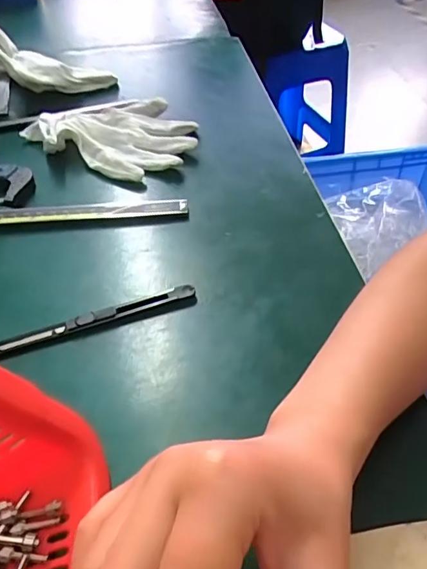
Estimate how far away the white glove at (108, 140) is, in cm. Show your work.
Edge pixels: (43, 150), (198, 130)
Physical size ≈ 14.7 cm
Apparent size = √((198 - 43)² + (150 - 130)²) = 156 px
Focal length ≈ 490 px
Distance = focal length × physical size / apparent size = 490 × 14.7 / 156 = 46.2 cm
